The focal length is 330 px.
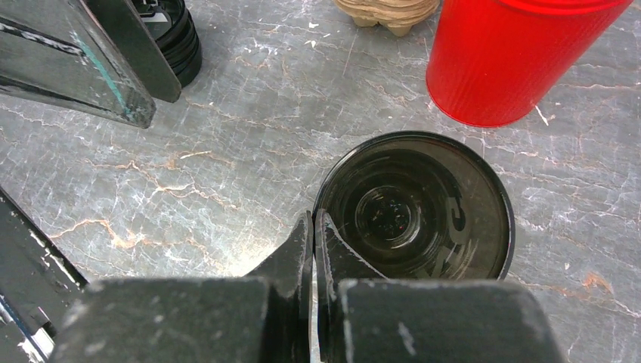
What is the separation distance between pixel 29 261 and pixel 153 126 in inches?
7.21

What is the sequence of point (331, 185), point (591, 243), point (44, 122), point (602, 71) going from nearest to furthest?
point (331, 185)
point (591, 243)
point (602, 71)
point (44, 122)

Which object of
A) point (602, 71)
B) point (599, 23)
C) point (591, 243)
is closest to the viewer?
point (599, 23)

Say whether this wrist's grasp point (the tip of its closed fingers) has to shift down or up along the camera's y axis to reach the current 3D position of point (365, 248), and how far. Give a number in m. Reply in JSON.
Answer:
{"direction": "down", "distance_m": 0.022}

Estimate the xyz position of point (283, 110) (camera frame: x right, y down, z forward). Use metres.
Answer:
(-0.036, -0.075, 0.336)

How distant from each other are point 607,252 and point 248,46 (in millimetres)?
388

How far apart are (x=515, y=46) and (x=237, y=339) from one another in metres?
0.241

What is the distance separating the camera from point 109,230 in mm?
326

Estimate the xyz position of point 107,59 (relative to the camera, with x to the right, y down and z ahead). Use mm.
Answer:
(-86, -50, 132)

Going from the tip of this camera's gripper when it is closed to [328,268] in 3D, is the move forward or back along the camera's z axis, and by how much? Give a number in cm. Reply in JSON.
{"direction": "back", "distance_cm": 6.6}

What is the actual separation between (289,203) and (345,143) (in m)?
0.078

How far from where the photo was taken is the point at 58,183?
1.160 feet

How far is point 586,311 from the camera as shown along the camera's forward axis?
0.799ft

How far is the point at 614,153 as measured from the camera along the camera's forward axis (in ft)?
0.900

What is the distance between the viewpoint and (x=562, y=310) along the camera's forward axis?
24.6 centimetres

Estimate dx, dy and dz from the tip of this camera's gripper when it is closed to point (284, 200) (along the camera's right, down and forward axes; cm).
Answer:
(-3.1, 0.0, 15.7)

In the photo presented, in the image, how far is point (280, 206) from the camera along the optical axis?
12.04 inches

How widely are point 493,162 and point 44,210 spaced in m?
0.454

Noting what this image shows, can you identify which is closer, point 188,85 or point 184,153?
point 184,153

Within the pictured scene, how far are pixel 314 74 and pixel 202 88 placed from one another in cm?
12.6

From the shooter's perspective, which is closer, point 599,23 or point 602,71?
point 599,23

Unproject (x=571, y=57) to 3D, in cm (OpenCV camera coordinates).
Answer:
(16.8, -8.3, 21.6)

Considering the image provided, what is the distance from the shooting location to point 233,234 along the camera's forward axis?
305mm

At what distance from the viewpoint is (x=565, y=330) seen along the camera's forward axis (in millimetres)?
242

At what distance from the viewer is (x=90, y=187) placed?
0.345 m

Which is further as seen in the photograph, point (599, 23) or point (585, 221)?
point (585, 221)

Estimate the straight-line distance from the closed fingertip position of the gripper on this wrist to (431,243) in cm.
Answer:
7.7
